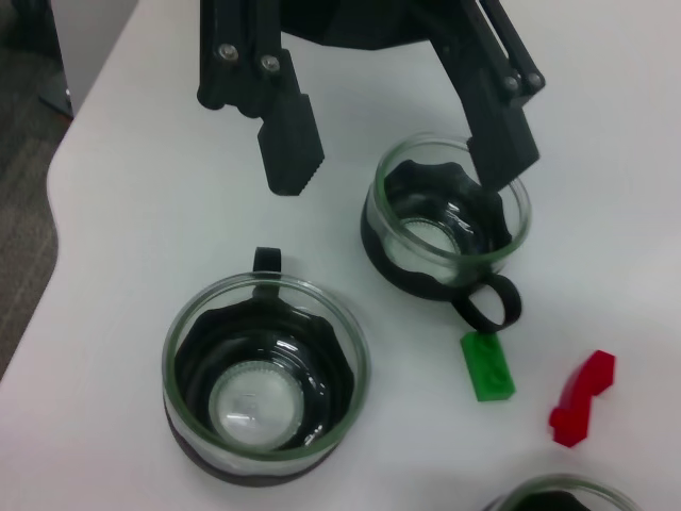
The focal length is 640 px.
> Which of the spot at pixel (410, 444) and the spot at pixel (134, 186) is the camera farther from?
the spot at pixel (134, 186)
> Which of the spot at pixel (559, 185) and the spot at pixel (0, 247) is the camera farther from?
the spot at pixel (0, 247)
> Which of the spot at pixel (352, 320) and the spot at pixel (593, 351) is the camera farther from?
the spot at pixel (593, 351)
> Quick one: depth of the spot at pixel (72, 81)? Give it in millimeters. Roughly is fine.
~739 mm
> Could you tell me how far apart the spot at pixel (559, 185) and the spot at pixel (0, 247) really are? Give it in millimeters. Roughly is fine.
~998 mm
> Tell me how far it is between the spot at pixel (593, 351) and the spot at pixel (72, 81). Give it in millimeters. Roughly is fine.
~649 mm
